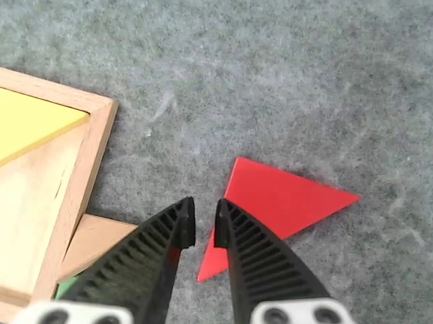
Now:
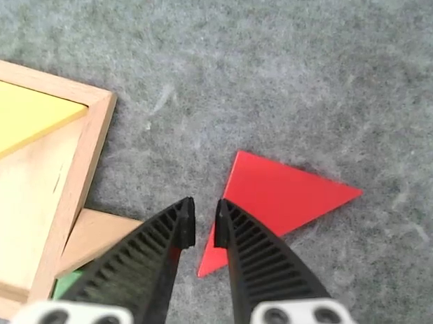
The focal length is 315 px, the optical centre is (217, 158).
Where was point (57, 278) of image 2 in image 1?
[58, 283]
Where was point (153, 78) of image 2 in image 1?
[154, 85]
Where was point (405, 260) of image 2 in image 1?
[402, 265]
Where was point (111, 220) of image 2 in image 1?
[112, 226]
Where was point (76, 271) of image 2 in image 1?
[76, 275]
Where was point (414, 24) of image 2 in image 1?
[409, 33]
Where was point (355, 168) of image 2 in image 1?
[352, 174]
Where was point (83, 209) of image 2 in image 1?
[84, 215]
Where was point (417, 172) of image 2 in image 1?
[414, 178]
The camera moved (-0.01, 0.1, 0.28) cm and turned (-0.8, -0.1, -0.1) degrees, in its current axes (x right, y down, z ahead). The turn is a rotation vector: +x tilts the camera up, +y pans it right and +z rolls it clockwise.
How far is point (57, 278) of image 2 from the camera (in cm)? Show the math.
Same point in image 1: (58, 283)
Lens distortion: small
Without the rotation = (58, 283) rotated by (0.8, 0.1, 0.1) degrees = (59, 278)
Shift in x = 59 - 57 = 2 px, too small to triangulate
Estimated depth ≈ 15.6 cm
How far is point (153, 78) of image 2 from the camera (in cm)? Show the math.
Same point in image 1: (154, 85)
Lens distortion: small
Without the rotation = (154, 85) rotated by (0.8, 0.1, 0.1) degrees = (154, 80)
Shift in y = 80 - 78 = 2 px, too small to triangulate
Estimated depth ≈ 17.5 cm
